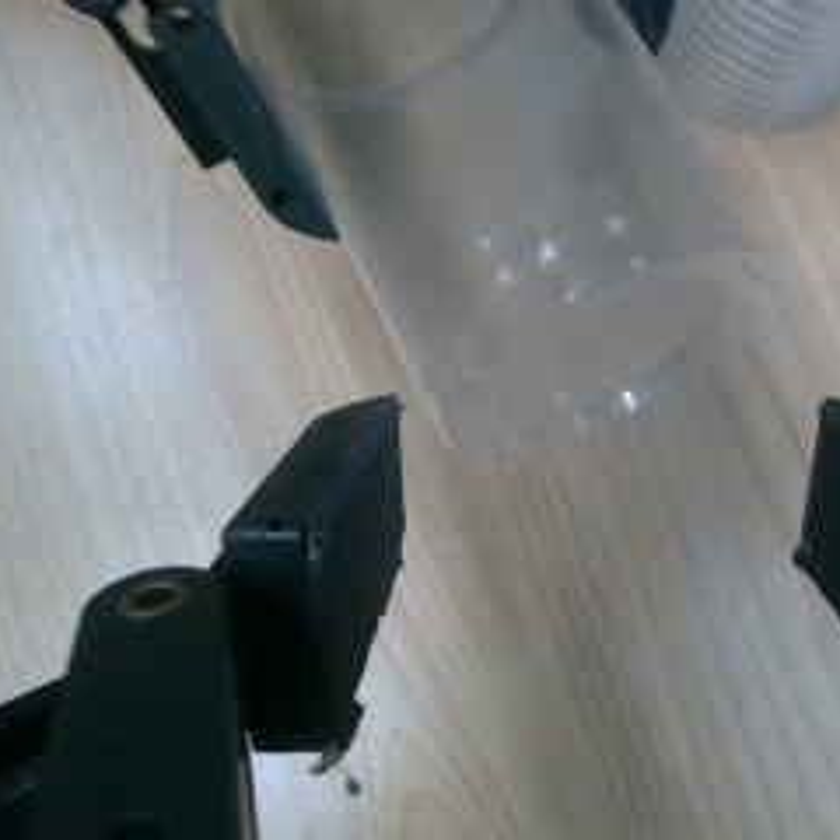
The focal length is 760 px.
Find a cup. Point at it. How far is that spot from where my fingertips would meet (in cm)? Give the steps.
Where the fingertips would meet: pixel (590, 463), depth ~ 11.2 cm
Cup: pixel (512, 173), depth ~ 9.9 cm
Ahead = object depth - fingertip depth = 9.9 - 11.2 = -1.3 cm
Right of the fingertips ~ -1.1 cm
Down from the fingertips ~ -3.9 cm
Distance = sqrt(ahead**2 + right**2 + down**2) = sqrt((-1.3)**2 + (-1.1)**2 + (-3.9)**2) = 4.3 cm
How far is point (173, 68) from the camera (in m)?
0.11
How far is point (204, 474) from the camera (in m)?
0.19
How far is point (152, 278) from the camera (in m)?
0.20
